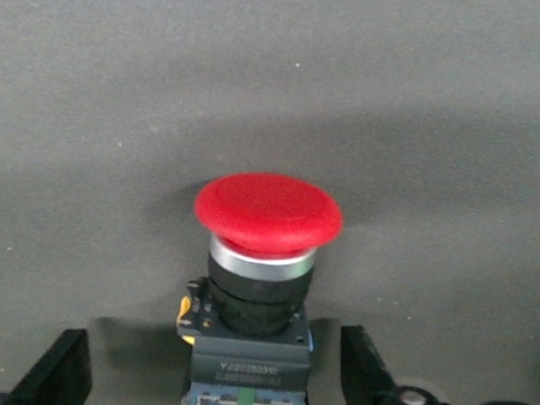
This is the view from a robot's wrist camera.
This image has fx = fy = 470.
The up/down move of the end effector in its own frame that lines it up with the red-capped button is 59 millimetres up.
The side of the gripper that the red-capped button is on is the right.
